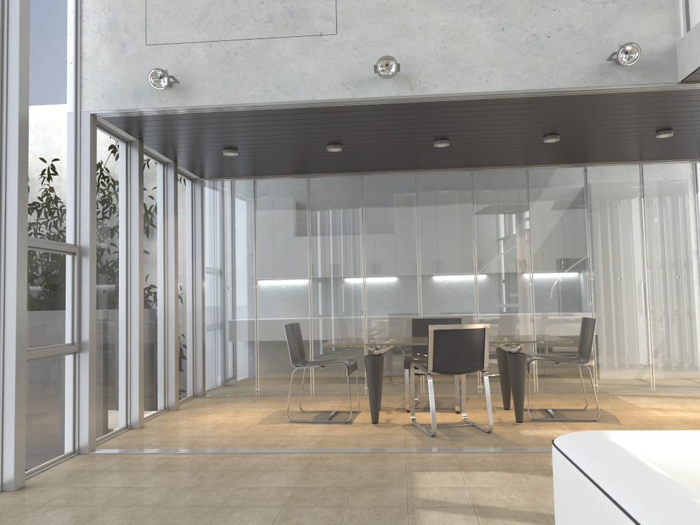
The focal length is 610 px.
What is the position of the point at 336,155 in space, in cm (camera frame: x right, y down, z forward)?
(-14, -115, 651)

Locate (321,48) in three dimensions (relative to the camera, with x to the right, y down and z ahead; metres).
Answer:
(-0.22, -1.67, 4.74)

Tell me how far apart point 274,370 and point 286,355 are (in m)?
0.23

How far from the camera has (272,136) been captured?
224 inches

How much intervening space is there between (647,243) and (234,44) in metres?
5.22

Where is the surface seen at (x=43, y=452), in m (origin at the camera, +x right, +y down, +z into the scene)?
(-2.17, 1.35, 4.29)

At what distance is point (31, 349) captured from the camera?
4.17 m

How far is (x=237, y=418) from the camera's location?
5.99m

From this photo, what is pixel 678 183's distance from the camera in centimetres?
713

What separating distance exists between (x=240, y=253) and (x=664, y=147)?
4948 mm

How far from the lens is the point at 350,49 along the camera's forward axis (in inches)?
186

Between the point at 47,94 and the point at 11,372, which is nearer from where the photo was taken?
the point at 11,372

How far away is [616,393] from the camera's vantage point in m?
6.99

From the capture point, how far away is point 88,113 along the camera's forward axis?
4856 millimetres

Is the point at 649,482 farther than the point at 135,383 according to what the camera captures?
No

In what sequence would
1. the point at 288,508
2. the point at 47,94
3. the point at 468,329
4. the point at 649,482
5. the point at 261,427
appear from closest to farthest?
the point at 649,482, the point at 288,508, the point at 47,94, the point at 468,329, the point at 261,427

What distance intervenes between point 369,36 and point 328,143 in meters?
1.47

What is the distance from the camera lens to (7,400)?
3.82 m

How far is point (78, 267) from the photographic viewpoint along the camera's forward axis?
4.76 meters

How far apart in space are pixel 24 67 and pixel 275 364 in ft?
14.4

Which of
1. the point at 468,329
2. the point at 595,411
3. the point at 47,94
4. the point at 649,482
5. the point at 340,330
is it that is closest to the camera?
the point at 649,482

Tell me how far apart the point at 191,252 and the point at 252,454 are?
11.6 feet

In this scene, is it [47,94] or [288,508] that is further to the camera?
[47,94]
